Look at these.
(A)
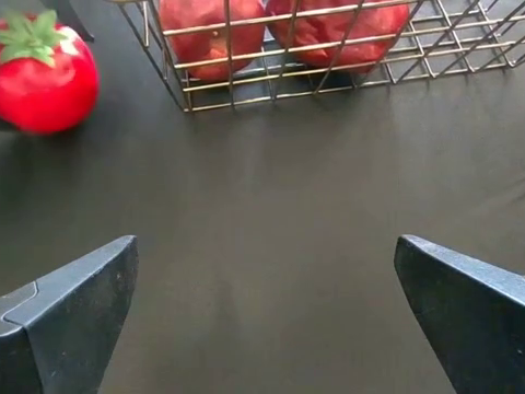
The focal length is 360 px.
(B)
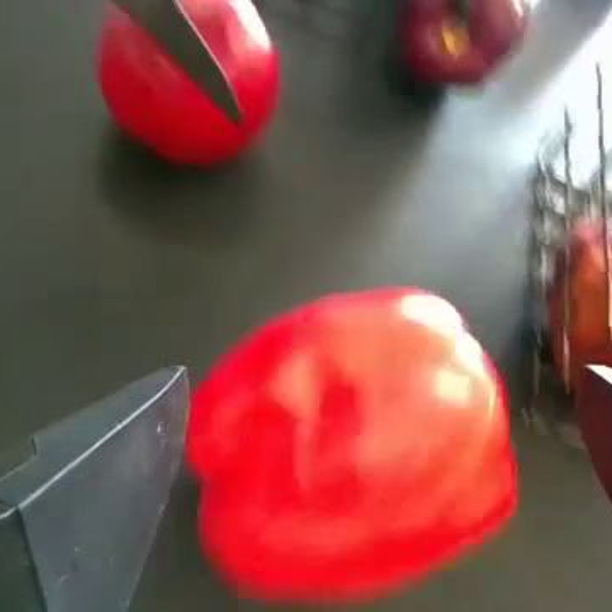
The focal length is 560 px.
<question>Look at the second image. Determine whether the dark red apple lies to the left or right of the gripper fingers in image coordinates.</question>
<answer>Right</answer>
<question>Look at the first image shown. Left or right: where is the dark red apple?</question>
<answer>Right</answer>
